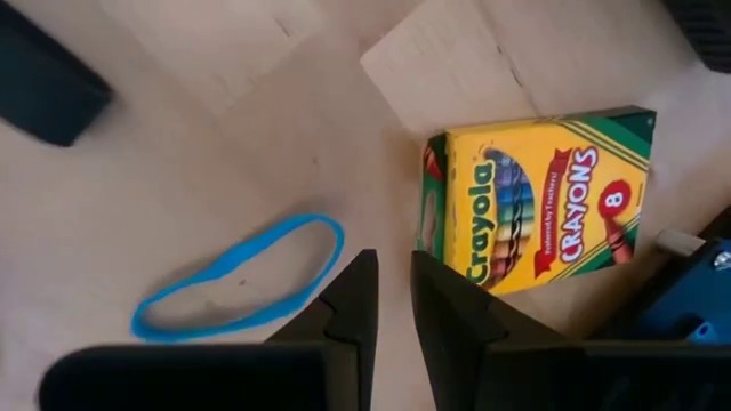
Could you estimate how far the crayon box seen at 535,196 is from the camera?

0.15 metres

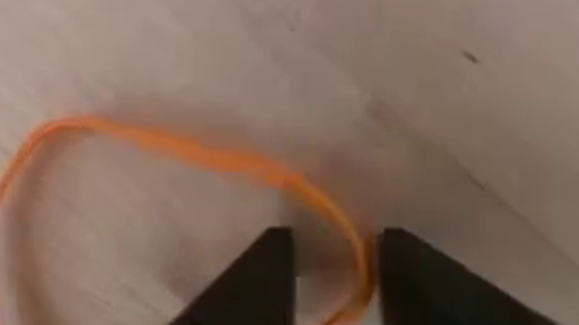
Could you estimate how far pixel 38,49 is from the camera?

0.10 metres

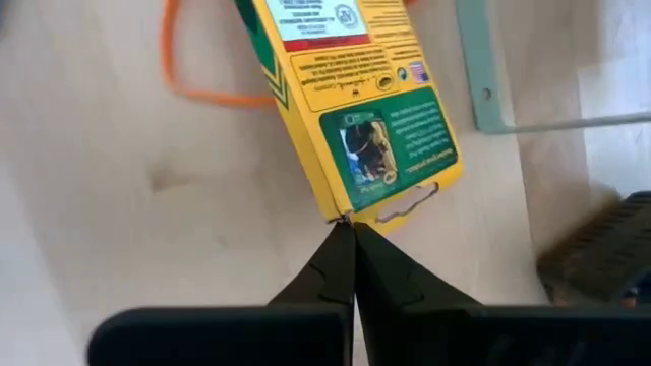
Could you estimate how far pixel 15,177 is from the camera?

0.13 metres

